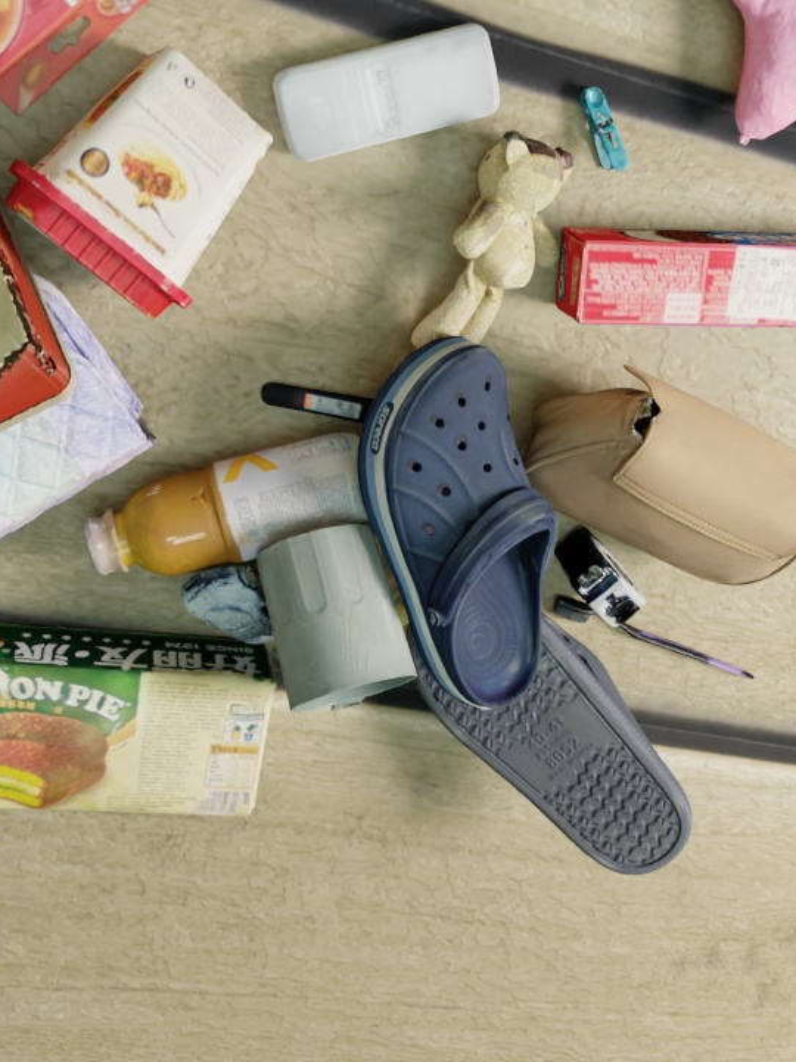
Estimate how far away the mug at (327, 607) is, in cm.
89.0
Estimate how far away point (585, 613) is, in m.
1.034
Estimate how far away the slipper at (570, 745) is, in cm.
99.9
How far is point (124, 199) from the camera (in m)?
0.716
